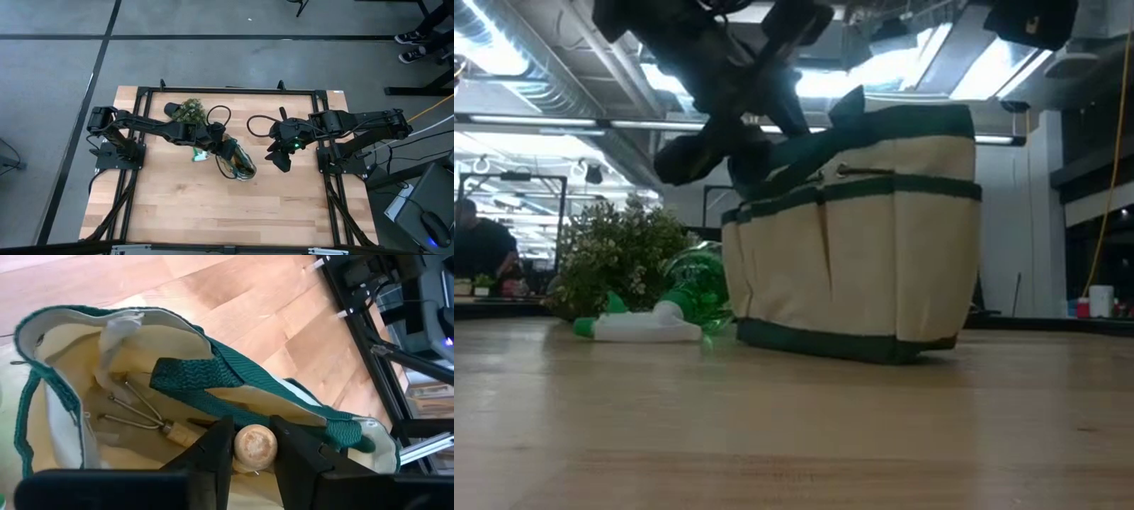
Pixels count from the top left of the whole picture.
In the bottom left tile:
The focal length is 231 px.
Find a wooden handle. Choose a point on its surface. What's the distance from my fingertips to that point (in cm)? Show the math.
Where the fingertips would meet: at (250, 424), depth ≈ 11.0 cm
Wooden handle: at (256, 446), depth ≈ 8.8 cm
Forward = object depth − fingertip depth = 8.8 − 11.0 = -2.2 cm
Right of the fingertips ≈ 0.0 cm
Down from the fingertips ≈ 0.5 cm
Distance = √(forward² + right² + down²) = √((-2.2)² + 0.0² + 0.5²) = 2.3 cm
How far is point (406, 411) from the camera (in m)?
0.542
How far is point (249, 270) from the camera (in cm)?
33.3
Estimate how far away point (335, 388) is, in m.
0.422
